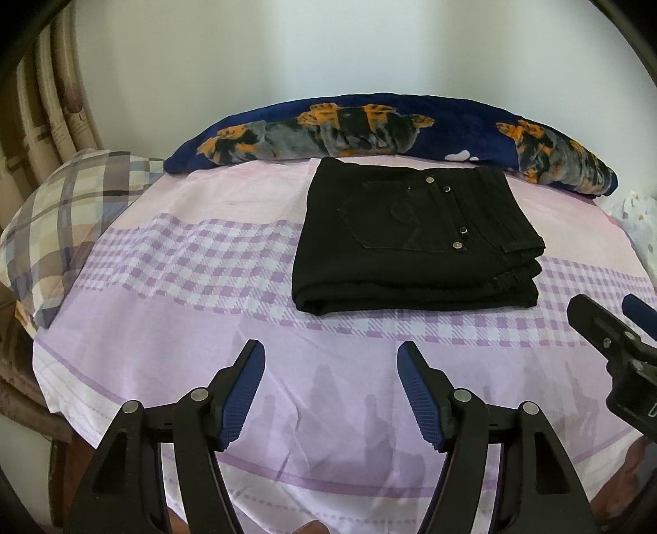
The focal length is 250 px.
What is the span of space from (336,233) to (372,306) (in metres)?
0.082

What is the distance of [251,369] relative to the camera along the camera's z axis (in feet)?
0.313

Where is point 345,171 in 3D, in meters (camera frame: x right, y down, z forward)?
(0.018, -0.138, 0.305)

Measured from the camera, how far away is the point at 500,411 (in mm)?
65

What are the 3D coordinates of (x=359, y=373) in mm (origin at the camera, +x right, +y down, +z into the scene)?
(22, 73, 184)

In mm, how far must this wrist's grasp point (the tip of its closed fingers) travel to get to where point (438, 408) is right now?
72

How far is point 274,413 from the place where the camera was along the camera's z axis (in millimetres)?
165

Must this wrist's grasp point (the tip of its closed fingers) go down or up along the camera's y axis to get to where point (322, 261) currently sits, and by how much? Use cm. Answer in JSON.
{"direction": "up", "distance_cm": 5.0}

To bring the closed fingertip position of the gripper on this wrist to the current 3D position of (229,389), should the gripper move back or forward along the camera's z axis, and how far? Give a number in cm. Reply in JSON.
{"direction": "back", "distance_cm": 5.4}

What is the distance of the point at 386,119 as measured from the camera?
0.365 meters

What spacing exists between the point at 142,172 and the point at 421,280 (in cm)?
62.6

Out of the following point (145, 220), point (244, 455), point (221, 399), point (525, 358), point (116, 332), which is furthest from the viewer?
point (145, 220)

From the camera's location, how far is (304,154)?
415 millimetres

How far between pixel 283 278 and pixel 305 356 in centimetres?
8.6

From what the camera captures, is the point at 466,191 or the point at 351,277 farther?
the point at 466,191

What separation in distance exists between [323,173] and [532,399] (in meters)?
0.342

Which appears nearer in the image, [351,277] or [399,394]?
[399,394]

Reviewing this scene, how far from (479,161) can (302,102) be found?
35.9cm

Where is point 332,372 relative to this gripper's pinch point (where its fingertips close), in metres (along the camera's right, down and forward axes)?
(0.002, 0.037, 0.055)

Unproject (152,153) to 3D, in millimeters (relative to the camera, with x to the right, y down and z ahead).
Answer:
(-567, -397, 581)

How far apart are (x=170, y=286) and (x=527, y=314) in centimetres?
38.7

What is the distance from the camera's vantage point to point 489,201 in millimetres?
239

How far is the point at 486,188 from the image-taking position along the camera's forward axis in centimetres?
24.7

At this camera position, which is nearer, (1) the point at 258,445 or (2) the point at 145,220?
(1) the point at 258,445

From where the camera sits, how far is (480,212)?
237mm

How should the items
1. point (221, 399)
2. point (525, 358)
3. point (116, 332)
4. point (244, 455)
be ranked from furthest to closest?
point (116, 332) > point (525, 358) > point (244, 455) > point (221, 399)

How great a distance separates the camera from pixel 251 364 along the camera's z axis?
97 mm
